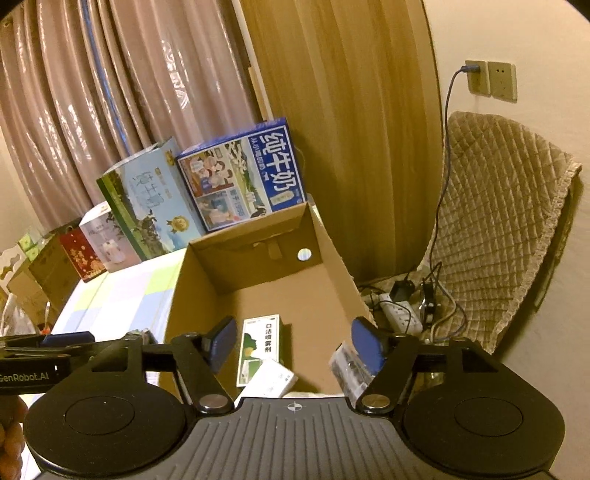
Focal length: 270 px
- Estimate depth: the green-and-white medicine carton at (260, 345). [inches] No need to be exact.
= 14
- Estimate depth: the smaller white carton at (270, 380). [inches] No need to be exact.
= 11
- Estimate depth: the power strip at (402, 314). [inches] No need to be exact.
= 28
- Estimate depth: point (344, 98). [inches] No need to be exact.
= 25
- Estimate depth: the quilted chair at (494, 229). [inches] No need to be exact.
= 21
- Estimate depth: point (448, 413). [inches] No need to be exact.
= 2
